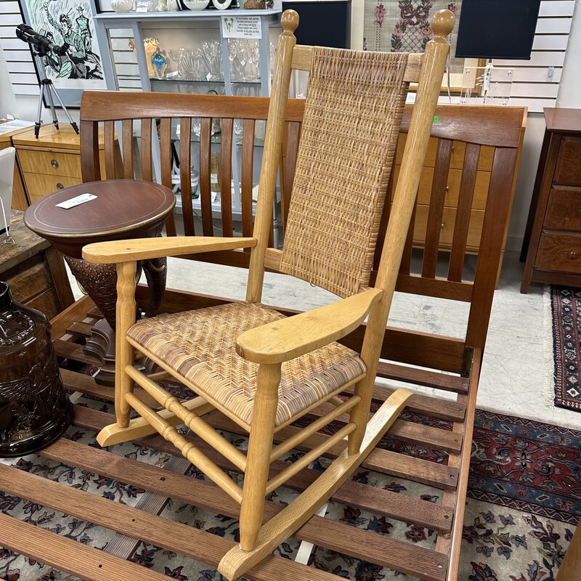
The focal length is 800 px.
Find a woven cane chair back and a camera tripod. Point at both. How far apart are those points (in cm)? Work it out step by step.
Woven cane chair back: at (344, 167), depth ≈ 174.4 cm
Camera tripod: at (49, 94), depth ≈ 345.7 cm
Offset across the image ≈ 129.1 cm
Depth offset = 345.7 − 174.4 = 171.3 cm
Total distance = √(offset across the image² + depth offset²) = √(129.1² + 171.3²) = 214.5 cm
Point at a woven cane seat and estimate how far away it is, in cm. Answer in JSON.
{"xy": [230, 370], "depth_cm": 160.6}
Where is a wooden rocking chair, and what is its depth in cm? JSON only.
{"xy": [319, 254], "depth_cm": 180.0}
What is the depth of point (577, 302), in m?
2.714
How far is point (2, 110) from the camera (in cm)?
390.5
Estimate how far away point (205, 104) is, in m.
2.074
